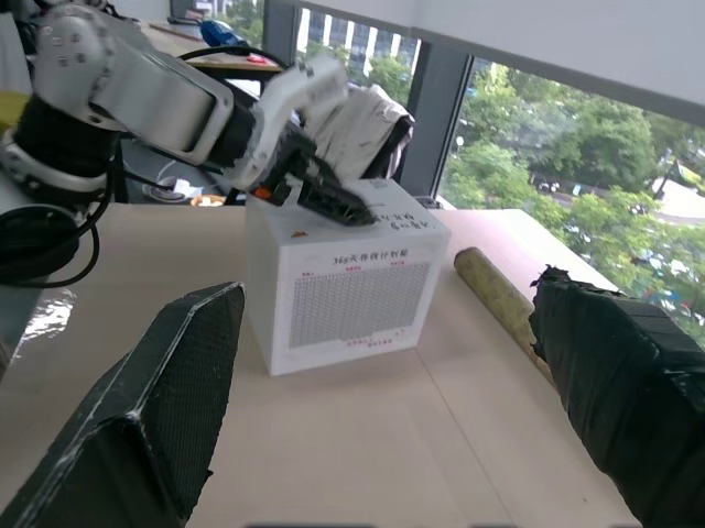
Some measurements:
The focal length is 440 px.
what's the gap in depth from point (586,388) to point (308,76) 0.227 meters
